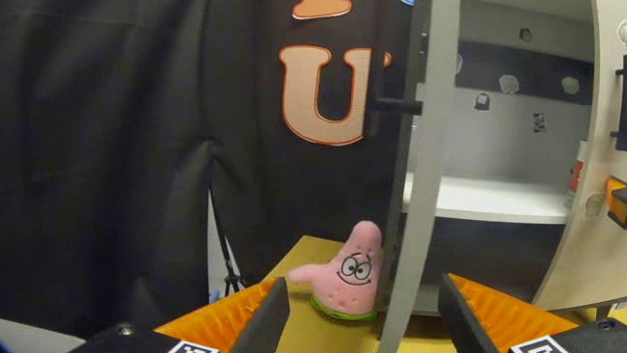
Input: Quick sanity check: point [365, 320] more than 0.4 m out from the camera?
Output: yes
